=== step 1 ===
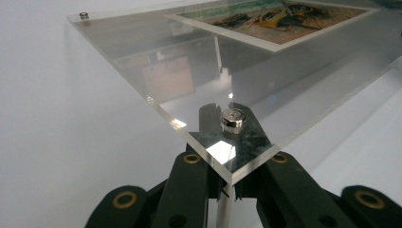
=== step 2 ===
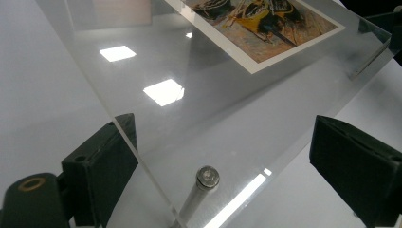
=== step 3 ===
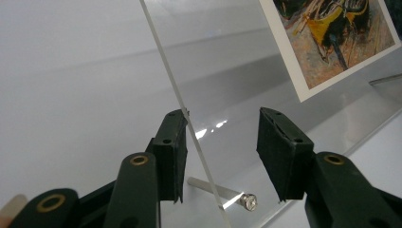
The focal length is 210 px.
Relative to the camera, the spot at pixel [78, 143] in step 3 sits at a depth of 15.8 centimeters.
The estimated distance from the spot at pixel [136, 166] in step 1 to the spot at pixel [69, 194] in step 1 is 3.7 centimeters.
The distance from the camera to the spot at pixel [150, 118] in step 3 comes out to 18.4 centimeters.
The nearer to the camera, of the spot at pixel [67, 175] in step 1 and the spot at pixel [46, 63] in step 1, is the spot at pixel [67, 175] in step 1.
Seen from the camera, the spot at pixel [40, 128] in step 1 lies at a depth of 13.3 centimeters.
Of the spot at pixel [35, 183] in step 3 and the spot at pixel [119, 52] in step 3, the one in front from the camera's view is the spot at pixel [35, 183] in step 3.
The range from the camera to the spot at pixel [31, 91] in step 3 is 17.5 centimeters.
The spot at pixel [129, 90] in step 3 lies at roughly 19.8 centimeters from the camera.
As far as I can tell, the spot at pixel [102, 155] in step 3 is 15.7 centimeters from the camera.
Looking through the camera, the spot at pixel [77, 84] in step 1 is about 16.0 centimeters away.
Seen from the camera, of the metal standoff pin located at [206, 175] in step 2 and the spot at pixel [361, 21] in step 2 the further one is the spot at pixel [361, 21] in step 2.
